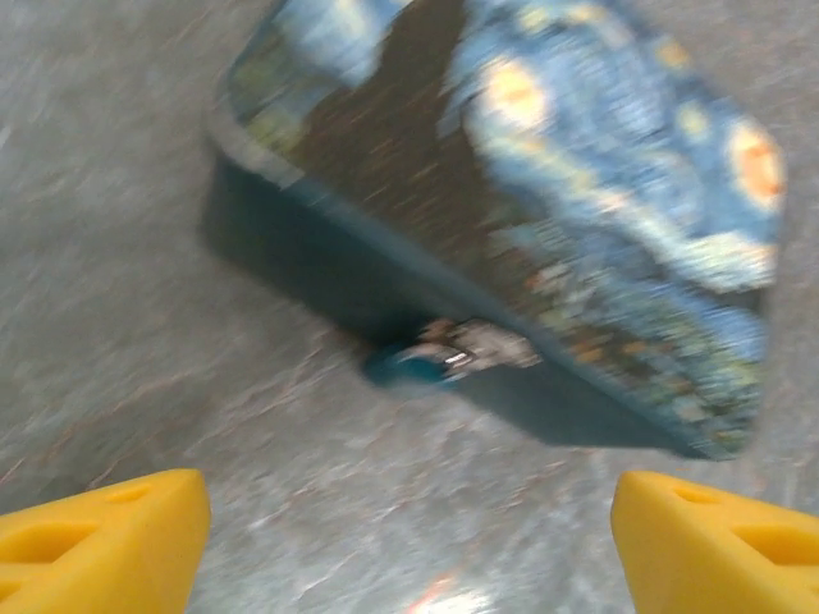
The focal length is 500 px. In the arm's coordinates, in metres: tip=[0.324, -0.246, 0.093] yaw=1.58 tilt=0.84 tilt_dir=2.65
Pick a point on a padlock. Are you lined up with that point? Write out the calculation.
Padlock: at (412, 367)
Where the gripper would land if lowered vertically: (295, 473)
Error right in the picture ≈ 0.027 m
Error up in the picture ≈ 0.033 m
Picture right, in the arm's axes = (cos(yaw), sin(yaw)) = (cos(1.58), sin(1.58)) = (-0.009, 1.000)
Picture up, in the arm's axes = (-sin(yaw), cos(yaw)) = (-1.000, -0.009)
Move = error right × picture right + error up × picture up = 0.027 × (-0.009, 1.000) + 0.033 × (-1.000, -0.009) = (-0.033, 0.027) m
Goal = tip + move = (0.324, -0.246) + (-0.033, 0.027) = (0.291, -0.219) m
Distance to move = √((-0.033)² + 0.027²) = 0.043 m
Lined up (within 0.02 m)? 0.043 ≥ 0.02, so no
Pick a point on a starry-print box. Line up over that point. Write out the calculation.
Starry-print box: at (602, 179)
Where the gripper would land if lowered vertically: (295, 473)
Error right in the picture ≈ 0.064 m
Error up in the picture ≈ 0.082 m
Picture right, in the arm's axes = (cos(yaw), sin(yaw)) = (cos(1.58), sin(1.58)) = (-0.009, 1.000)
Picture up, in the arm's axes = (-sin(yaw), cos(yaw)) = (-1.000, -0.009)
Move = error right × picture right + error up × picture up = 0.064 × (-0.009, 1.000) + 0.082 × (-1.000, -0.009) = (-0.083, 0.063) m
Goal = tip + move = (0.324, -0.246) + (-0.083, 0.063) = (0.241, -0.183) m
Distance to move = √((-0.083)² + 0.063²) = 0.104 m
Lined up already (within 0.02 m)? 0.104 ≥ 0.02, so no
